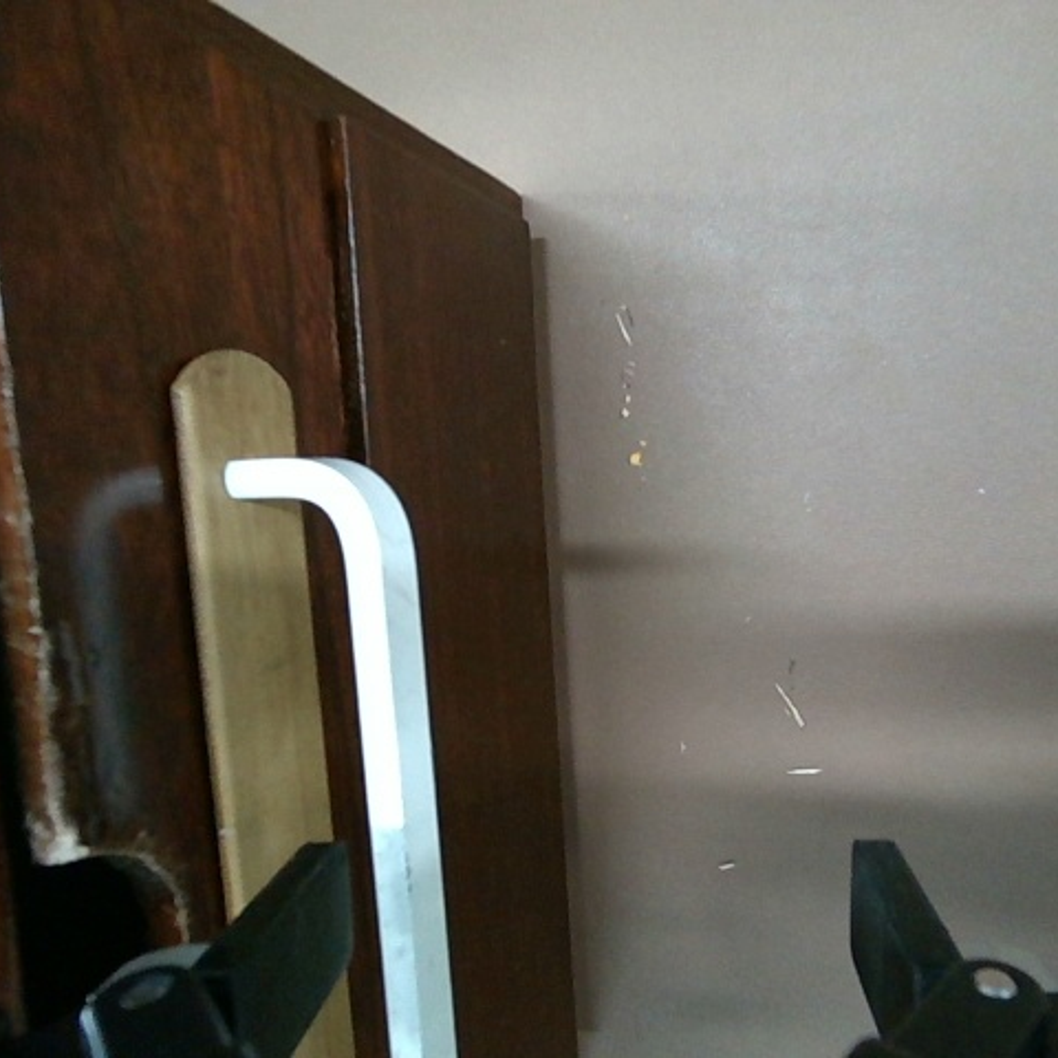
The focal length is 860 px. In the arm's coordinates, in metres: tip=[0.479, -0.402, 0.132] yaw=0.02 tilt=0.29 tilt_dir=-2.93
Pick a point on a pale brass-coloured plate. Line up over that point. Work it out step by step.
Pale brass-coloured plate: at (254, 664)
Going straight down, the gripper lands at: (741, 659)
Gap right in the picture ~ -0.062 m
Gap up in the picture ~ 0.040 m
Picture right, in the arm's axes = (cos(yaw), sin(yaw)) = (cos(0.02), sin(0.02)) = (1.000, 0.020)
Picture up, in the arm's axes = (-sin(yaw), cos(yaw)) = (-0.020, 1.000)
Move = gap right * picture right + gap up * picture up = -0.062 * (1.000, 0.020) + 0.040 * (-0.020, 1.000) = (-0.063, 0.039) m
New position = tip + move = (0.479, -0.402) + (-0.063, 0.039) = (0.416, -0.363) m
Length of the move = sqrt((-0.063)**2 + 0.039**2) = 0.074 m
Lined up already (within 0.02 m)? 0.074 >= 0.02, so no
